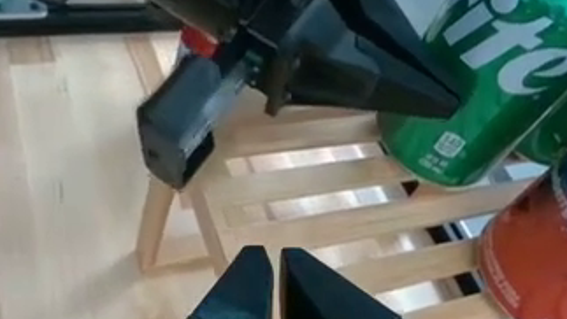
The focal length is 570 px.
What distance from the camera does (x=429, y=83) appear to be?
24.1 cm

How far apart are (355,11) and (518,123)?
8.5 centimetres

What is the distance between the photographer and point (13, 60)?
479mm

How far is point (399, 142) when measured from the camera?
11.37 inches

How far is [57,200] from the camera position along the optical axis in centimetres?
41.1

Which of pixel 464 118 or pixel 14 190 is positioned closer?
pixel 464 118

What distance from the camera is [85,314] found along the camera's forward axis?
0.367 meters

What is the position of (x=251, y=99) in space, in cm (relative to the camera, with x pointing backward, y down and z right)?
(-29.6, -3.1, -1.7)

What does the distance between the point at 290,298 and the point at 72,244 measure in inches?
13.41

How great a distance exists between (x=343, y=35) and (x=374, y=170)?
84mm

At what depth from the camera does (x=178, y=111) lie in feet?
0.642

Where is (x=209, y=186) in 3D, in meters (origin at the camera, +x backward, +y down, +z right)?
(-0.256, 0.012, -0.034)

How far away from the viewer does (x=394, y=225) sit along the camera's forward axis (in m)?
0.275

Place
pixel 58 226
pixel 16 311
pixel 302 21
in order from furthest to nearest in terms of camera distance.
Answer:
pixel 58 226, pixel 16 311, pixel 302 21

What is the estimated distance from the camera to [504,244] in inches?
9.97

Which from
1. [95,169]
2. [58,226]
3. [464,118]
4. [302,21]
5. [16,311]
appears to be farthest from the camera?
[95,169]

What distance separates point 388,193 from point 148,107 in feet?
0.502

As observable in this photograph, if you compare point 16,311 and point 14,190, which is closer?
point 16,311

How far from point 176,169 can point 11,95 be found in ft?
1.015

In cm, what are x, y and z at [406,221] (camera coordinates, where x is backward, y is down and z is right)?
(-27.8, 3.0, 5.8)

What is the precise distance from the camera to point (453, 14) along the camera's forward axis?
0.250 metres

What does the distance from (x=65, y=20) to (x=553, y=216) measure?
1.428ft
